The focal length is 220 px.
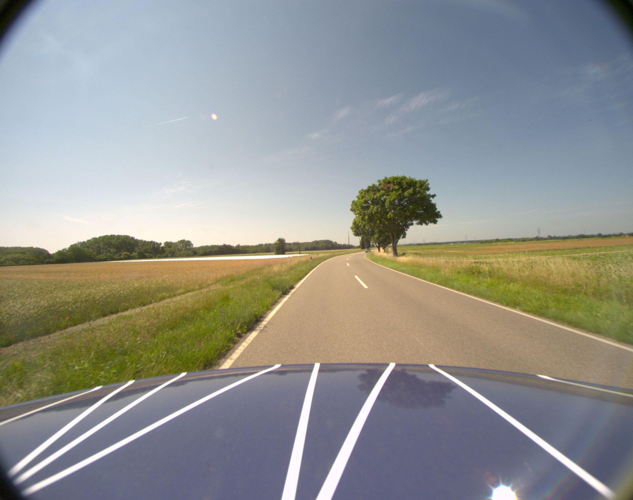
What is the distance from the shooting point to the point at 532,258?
31965 millimetres

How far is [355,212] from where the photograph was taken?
100 ft

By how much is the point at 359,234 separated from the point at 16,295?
168 feet

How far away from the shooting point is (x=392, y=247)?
28382 millimetres

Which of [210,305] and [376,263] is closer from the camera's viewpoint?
[210,305]

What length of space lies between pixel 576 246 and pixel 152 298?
72669 mm

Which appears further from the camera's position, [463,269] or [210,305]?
[463,269]

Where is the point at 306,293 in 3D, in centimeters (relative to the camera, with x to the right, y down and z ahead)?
(-42, 157, 846)

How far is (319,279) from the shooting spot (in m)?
12.5

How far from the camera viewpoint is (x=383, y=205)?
25312 millimetres

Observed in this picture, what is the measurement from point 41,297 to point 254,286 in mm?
10444

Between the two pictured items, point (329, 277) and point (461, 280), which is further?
point (329, 277)

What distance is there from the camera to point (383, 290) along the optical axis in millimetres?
8685

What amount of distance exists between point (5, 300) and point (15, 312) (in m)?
6.06

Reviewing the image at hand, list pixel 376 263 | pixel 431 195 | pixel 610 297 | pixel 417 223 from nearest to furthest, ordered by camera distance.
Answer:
pixel 610 297 → pixel 376 263 → pixel 431 195 → pixel 417 223

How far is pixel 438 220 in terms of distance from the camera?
27.3 meters

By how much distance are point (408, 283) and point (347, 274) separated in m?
4.61

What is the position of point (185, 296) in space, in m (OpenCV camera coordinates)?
(-7.46, 2.49, 12.54)

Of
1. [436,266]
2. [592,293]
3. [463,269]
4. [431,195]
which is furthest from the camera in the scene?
[431,195]

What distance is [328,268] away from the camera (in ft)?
60.2

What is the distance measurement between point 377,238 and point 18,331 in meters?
50.8

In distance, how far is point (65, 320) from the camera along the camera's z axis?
754 centimetres

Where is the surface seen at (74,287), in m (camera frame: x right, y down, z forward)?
(-15.75, 2.28, 14.37)
